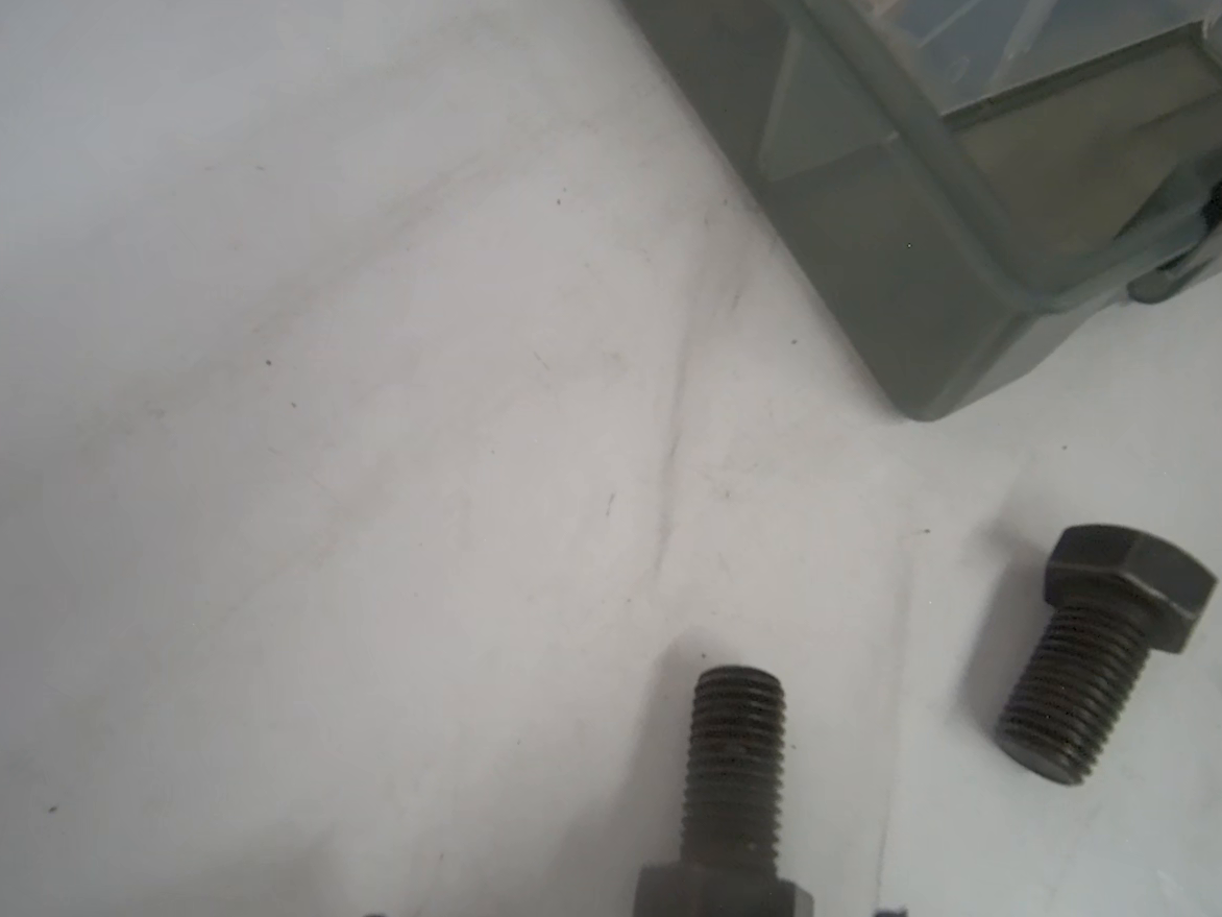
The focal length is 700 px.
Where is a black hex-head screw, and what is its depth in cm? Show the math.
Location: (1126, 586)
Edges: (1034, 771), (1149, 535)
Size in the image = sqrt((1149 - 1034)**2 + (771 - 535)**2) = 263 px
True size ~ 4.1 cm
Depth = focal length * true size / size in the image = 700 * 4.1 / 263 = 10.9 cm
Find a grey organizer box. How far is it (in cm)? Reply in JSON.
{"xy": [1015, 139], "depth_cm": 17.1}
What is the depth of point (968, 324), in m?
0.115
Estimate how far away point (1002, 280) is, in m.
0.105
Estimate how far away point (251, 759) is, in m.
0.116
